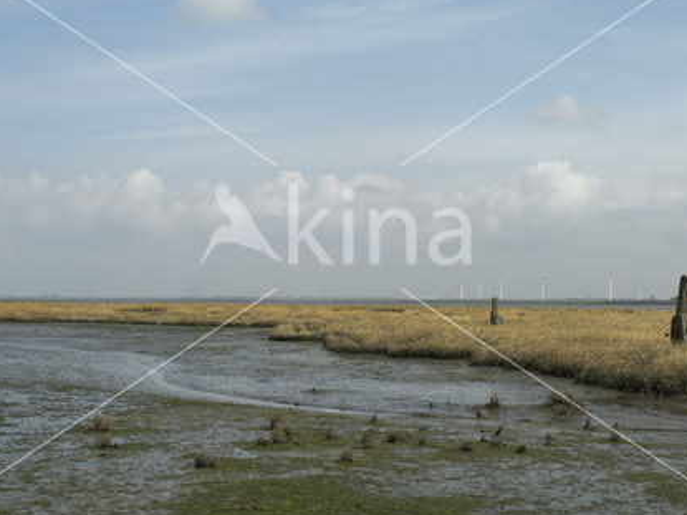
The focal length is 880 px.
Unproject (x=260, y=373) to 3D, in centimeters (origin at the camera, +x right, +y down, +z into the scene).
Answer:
(-315, 441, 3366)

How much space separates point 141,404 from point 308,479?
1062cm

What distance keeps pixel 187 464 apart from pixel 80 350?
112 ft

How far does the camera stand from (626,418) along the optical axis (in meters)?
21.0

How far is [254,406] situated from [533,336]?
19269 mm

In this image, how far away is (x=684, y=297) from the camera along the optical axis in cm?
3244

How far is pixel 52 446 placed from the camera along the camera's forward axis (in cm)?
1586

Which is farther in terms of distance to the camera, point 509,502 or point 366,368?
point 366,368

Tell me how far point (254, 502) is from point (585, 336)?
27230 millimetres

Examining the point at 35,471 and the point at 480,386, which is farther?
the point at 480,386

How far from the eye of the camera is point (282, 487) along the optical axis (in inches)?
491

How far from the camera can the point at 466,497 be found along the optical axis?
12.1m

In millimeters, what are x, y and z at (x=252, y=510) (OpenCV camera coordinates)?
(-1136, 3156, 11080)

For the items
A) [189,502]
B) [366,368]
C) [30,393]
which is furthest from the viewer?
[366,368]

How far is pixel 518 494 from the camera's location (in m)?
12.4

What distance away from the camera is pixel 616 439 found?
1702cm

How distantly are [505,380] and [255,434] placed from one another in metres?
14.1

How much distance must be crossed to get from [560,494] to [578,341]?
23.3 metres

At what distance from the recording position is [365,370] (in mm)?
34522

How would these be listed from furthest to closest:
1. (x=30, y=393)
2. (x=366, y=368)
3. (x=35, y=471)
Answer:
1. (x=366, y=368)
2. (x=30, y=393)
3. (x=35, y=471)

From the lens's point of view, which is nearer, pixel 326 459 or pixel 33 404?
pixel 326 459

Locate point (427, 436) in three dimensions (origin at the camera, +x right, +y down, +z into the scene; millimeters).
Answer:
(1686, 3570, 17721)

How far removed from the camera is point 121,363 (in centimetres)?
3823
